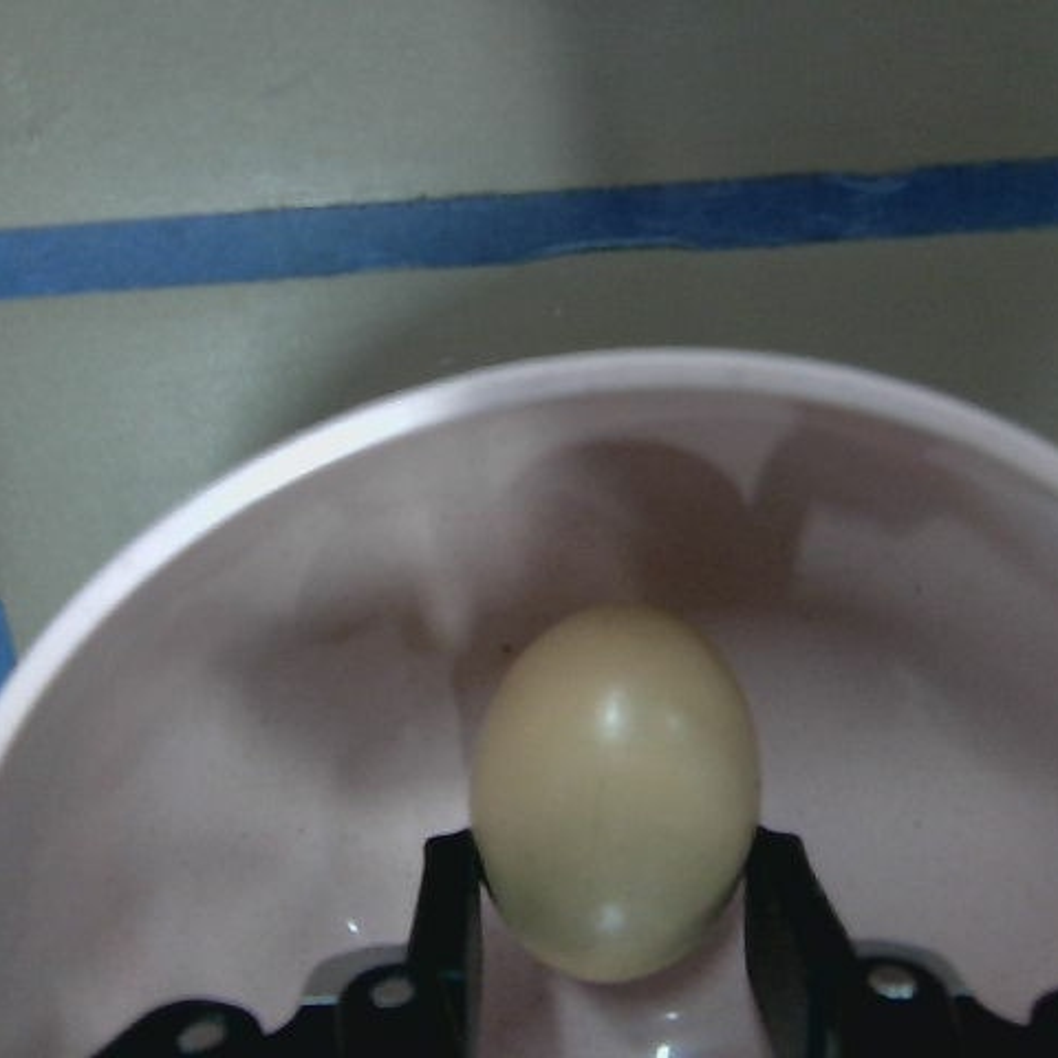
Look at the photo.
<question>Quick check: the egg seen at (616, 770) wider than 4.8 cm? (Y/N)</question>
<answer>N</answer>
